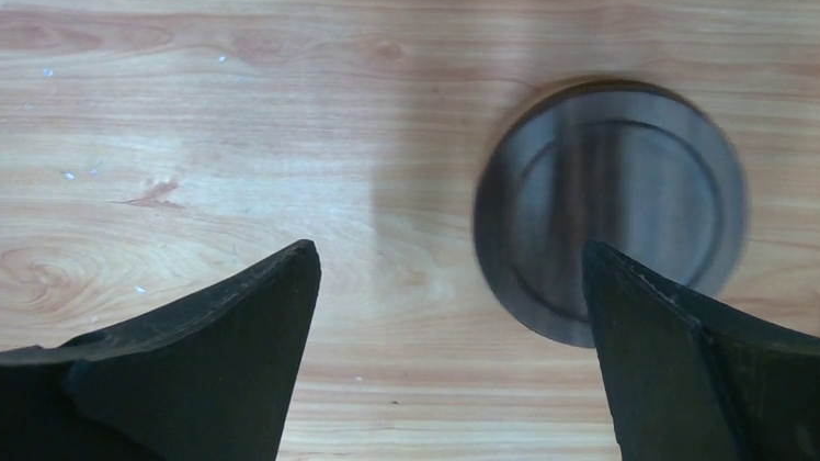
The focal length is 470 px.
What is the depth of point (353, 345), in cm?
20.3
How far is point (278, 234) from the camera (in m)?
0.192
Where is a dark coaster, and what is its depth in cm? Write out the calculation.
Location: (612, 170)
Endpoints: (479, 259), (734, 150)
Size in the image = √((734 − 479)² + (259 − 150)²) = 277 px
Physical size ≈ 10.1 cm
Distance from the camera = focal length × physical size / size in the image = 470 × 10.1 / 277 = 17.1 cm
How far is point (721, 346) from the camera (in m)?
0.071
